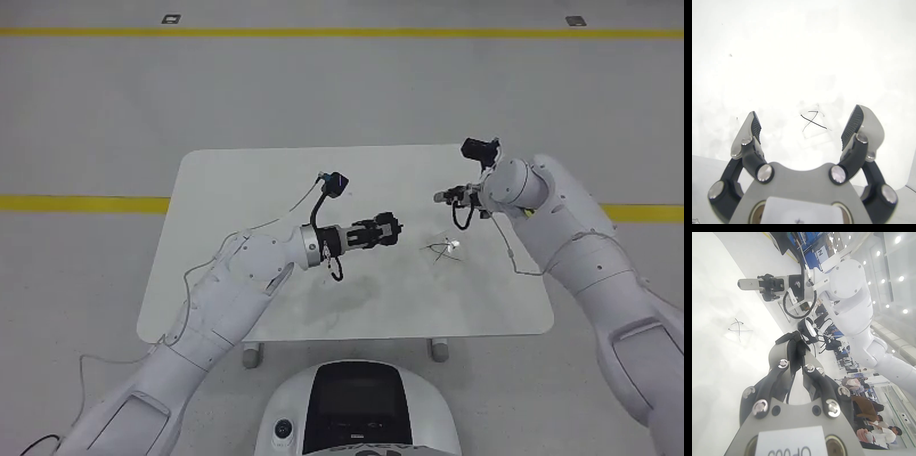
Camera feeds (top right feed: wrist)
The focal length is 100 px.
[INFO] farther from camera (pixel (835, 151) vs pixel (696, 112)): pixel (696, 112)
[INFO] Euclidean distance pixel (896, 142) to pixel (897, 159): 5.1 cm
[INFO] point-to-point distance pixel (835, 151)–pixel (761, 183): 27.3 cm
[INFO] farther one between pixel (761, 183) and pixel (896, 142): pixel (896, 142)
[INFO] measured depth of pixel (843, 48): 20.2 cm
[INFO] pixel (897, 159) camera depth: 25.6 cm
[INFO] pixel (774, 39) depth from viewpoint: 22.7 cm
